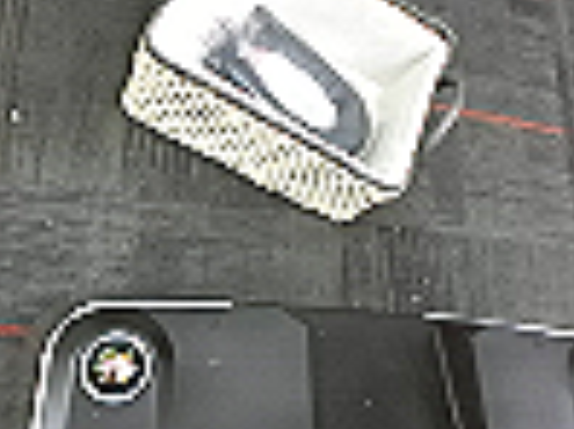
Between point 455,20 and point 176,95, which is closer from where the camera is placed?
point 176,95

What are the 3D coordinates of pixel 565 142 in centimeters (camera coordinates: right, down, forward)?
(57.9, -15.0, 110.6)

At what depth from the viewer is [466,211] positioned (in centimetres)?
95.7

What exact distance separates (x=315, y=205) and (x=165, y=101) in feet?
0.889

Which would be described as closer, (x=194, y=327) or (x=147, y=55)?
(x=194, y=327)

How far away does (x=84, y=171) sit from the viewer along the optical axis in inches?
27.93

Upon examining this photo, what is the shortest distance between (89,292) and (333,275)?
36.2 cm

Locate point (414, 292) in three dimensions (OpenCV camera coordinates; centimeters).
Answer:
(21.2, 13.1, 86.6)

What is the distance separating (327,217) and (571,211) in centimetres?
54.9

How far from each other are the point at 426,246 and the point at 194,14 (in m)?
0.528

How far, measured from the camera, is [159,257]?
2.353 ft

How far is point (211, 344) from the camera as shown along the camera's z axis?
448 mm

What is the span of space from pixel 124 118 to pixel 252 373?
457 mm

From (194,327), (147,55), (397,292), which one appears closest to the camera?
(194,327)

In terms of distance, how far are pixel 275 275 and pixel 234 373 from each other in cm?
33.6

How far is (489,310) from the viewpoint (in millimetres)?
918

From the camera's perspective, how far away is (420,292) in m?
0.871

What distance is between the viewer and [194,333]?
1.466ft

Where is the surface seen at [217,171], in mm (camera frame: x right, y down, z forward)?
(-105, -65, 788)

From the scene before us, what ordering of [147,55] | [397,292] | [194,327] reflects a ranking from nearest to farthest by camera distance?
[194,327] → [147,55] → [397,292]

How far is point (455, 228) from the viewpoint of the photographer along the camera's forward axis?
0.935 metres

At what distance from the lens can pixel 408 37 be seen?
0.805 metres

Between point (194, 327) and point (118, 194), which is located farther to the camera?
point (118, 194)
